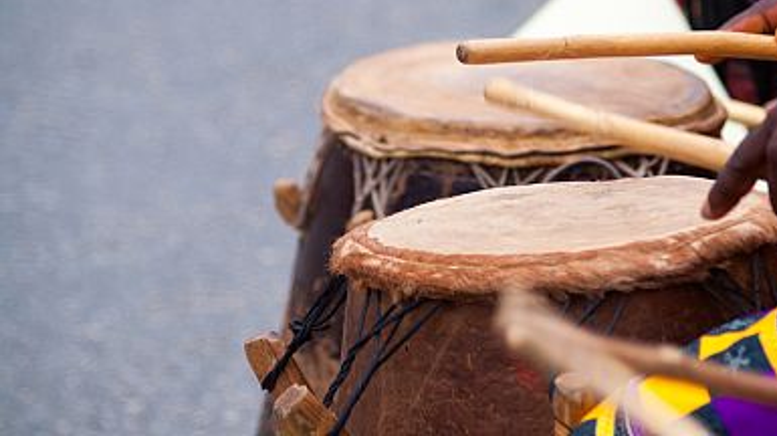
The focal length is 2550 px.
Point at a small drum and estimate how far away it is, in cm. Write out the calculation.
Location: (463, 146)
Opposite edges: (301, 206), (681, 69)
Size in pixels = sqrt((681 - 301)^2 + (206 - 69)^2) = 404 px
Actual size: about 33.3 cm
Depth = focal length * actual size / size in pixels = 2550 * 33.3 / 404 = 210.2 cm
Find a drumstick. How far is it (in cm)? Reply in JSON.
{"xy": [662, 138], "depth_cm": 167.9}
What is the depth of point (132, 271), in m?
2.98
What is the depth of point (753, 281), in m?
1.71
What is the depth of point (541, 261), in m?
1.67
